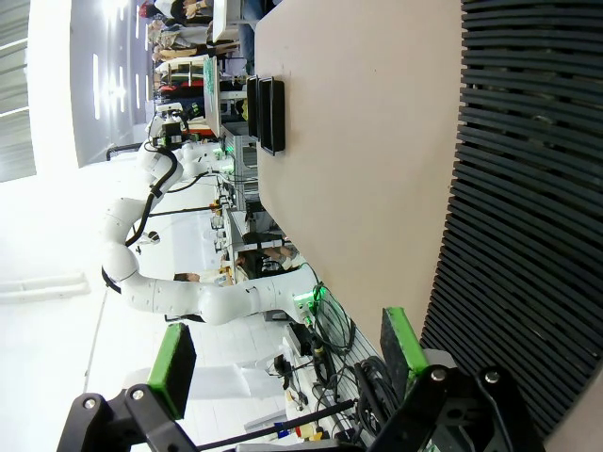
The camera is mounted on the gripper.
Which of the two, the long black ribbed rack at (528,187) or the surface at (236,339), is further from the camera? the surface at (236,339)
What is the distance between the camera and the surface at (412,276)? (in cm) Roughly 38.2 cm from the viewpoint.
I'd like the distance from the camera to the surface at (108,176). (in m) Estimated at 3.650 m.
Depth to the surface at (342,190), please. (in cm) I'd estimate 53.3 cm.
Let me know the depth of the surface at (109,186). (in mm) Estimated at 3688 mm.
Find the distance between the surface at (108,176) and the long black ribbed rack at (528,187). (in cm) They're about 432.2 cm apart.
